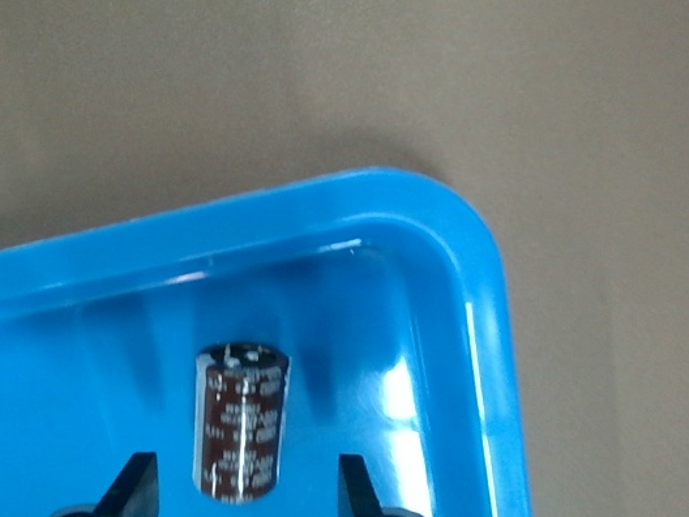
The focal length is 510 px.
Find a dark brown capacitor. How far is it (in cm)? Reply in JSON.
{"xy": [240, 423], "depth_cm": 15.5}
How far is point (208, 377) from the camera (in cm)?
15.6
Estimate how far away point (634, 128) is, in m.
0.156
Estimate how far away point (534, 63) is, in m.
0.153
